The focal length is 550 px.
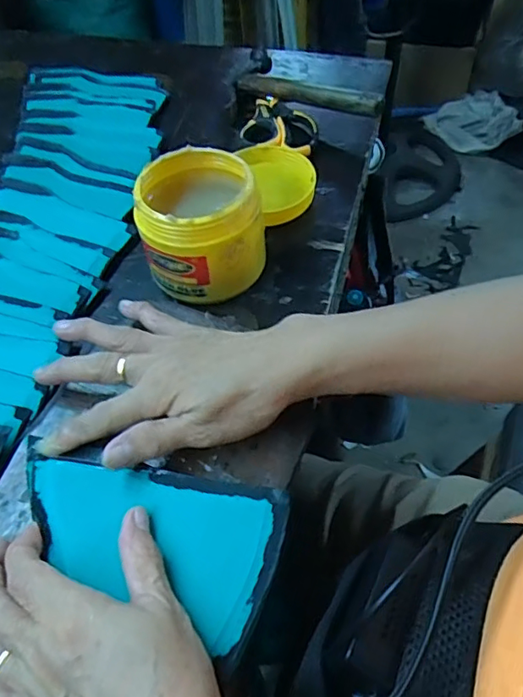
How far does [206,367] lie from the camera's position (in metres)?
0.323

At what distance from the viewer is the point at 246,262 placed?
0.410 meters

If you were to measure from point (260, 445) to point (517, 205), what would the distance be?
1.465 meters

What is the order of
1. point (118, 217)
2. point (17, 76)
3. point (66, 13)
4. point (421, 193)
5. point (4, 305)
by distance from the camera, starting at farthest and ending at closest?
point (66, 13) → point (421, 193) → point (17, 76) → point (118, 217) → point (4, 305)

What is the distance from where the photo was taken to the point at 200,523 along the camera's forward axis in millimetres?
304

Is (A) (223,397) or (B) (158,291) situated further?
(B) (158,291)

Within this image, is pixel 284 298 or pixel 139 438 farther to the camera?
pixel 284 298

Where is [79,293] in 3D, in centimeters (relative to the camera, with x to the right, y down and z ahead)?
(-14.5, -4.4, 43.6)

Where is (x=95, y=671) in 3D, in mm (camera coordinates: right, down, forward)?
(-70, 136, 231)

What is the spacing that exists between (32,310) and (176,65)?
1.383ft

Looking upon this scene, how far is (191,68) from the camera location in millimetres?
672

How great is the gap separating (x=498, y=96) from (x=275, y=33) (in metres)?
0.819

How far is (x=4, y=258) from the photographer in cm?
46.5

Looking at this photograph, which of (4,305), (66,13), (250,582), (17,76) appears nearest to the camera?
(250,582)

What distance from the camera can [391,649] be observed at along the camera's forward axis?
0.264 m

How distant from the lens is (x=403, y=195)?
1.540 meters

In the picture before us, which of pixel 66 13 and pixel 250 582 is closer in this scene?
pixel 250 582

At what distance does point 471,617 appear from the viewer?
26.3cm

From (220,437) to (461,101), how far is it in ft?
5.736

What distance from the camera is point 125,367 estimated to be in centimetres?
34.6

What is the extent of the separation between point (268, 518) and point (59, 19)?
6.357ft

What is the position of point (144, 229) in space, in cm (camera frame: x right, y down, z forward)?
(-8.4, -8.5, 39.2)

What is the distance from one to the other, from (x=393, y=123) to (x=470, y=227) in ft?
1.495
